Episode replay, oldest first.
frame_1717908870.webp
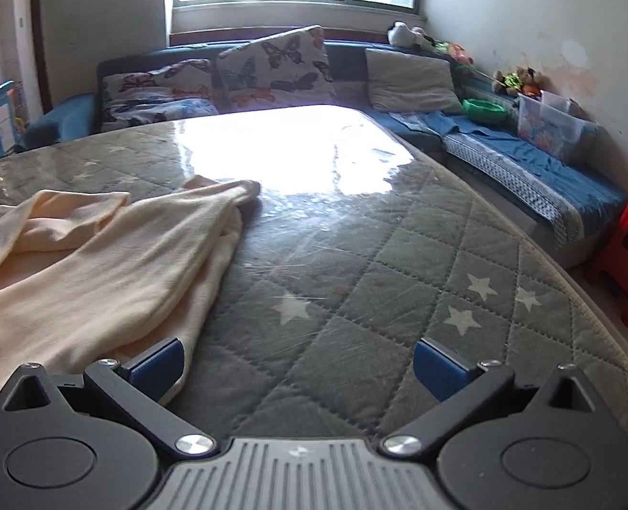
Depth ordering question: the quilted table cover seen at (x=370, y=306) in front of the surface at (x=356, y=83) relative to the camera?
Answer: yes
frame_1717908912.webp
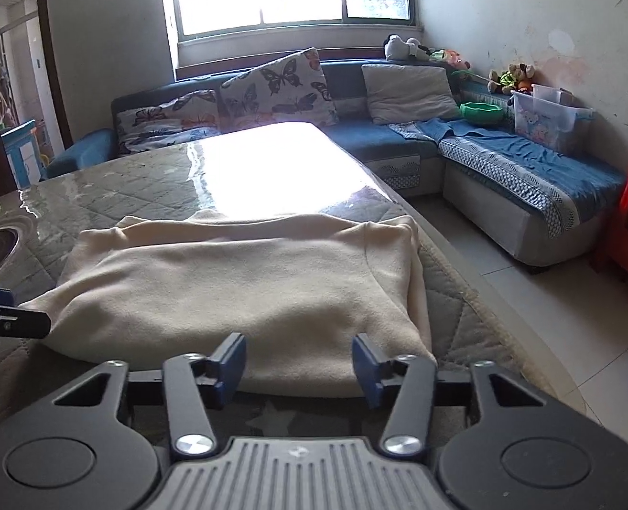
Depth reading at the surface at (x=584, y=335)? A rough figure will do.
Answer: approx. 95 cm
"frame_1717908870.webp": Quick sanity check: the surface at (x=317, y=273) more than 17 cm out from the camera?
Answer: yes
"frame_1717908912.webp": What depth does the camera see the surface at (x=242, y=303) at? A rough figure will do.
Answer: approx. 18 cm
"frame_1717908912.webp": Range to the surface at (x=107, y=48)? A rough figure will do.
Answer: approx. 162 cm
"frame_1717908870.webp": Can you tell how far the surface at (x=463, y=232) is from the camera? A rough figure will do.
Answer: approx. 27 cm
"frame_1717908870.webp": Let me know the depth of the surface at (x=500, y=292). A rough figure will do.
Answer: approx. 21 cm
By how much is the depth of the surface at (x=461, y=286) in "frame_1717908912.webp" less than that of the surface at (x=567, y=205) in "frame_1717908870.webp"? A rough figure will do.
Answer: 83 cm
